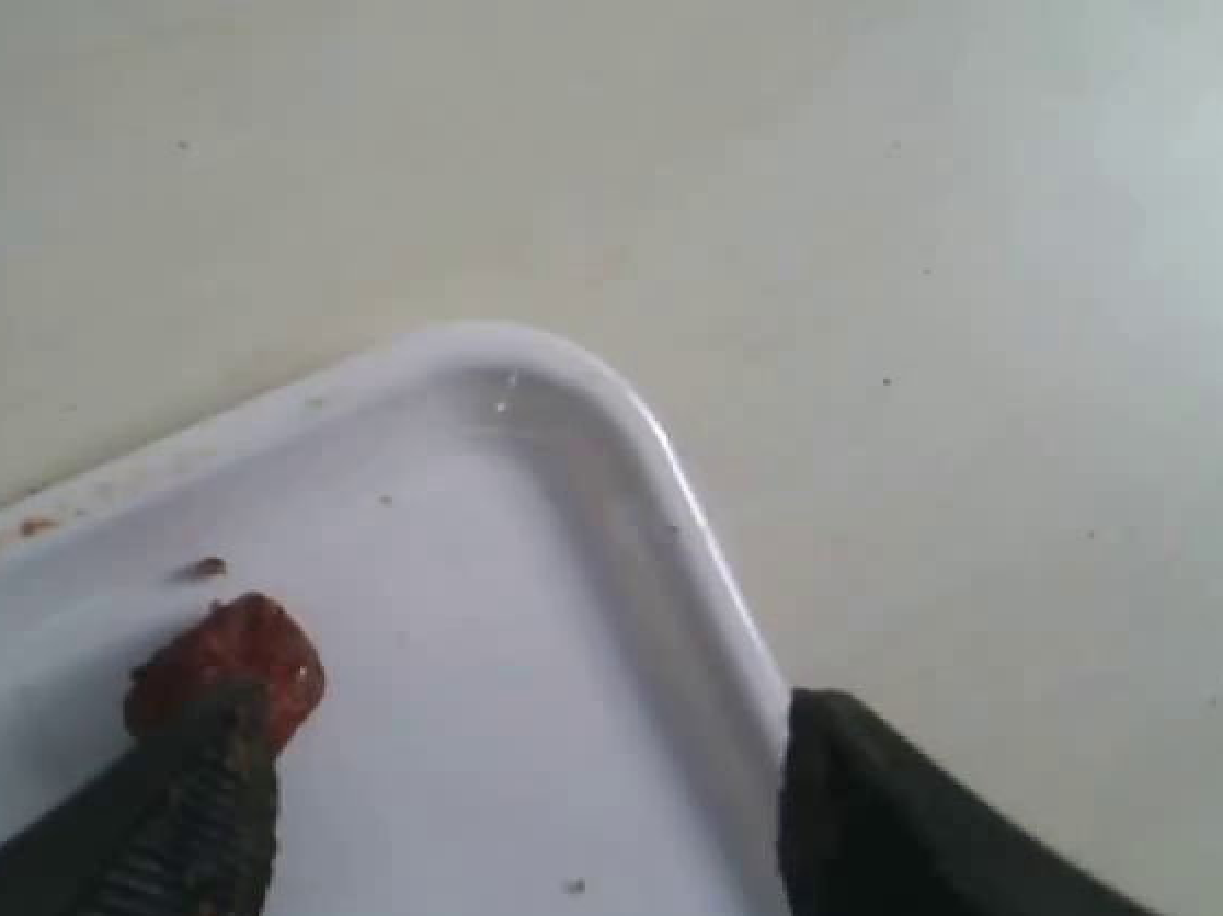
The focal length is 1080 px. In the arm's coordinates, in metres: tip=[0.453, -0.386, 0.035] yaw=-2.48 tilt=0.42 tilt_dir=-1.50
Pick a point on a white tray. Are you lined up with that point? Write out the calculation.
White tray: at (529, 776)
Where the gripper would land: (466, 681)
Error right in the picture ≈ 0.010 m
Error up in the picture ≈ -0.015 m
Picture right, in the arm's axes = (cos(yaw), sin(yaw)) = (cos(-2.48), sin(-2.48)) = (-0.789, -0.614)
Picture up, in the arm's axes = (-sin(yaw), cos(yaw)) = (0.614, -0.789)
Move = error right × picture right + error up × picture up = 0.010 × (-0.789, -0.614) + (-0.015) × (0.614, -0.789) = (-0.017, 0.006) m
Target = tip + move = (0.453, -0.386) + (-0.017, 0.006) = (0.436, -0.380) m
Length of the move = √((-0.017)² + 0.006²) = 0.018 m
Lined up (within 0.02 m)? 0.018 < 0.02, so yes
